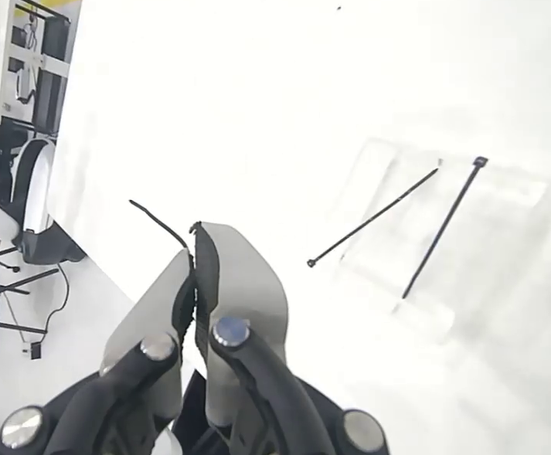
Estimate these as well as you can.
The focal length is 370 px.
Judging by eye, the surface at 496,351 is 0.229 m from the camera.
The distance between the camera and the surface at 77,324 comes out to 2.041 m.
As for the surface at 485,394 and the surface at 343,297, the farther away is the surface at 343,297.
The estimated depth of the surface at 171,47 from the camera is 0.432 m.
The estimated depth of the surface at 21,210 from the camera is 1.688 m.
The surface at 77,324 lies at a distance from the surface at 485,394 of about 2.349 m.
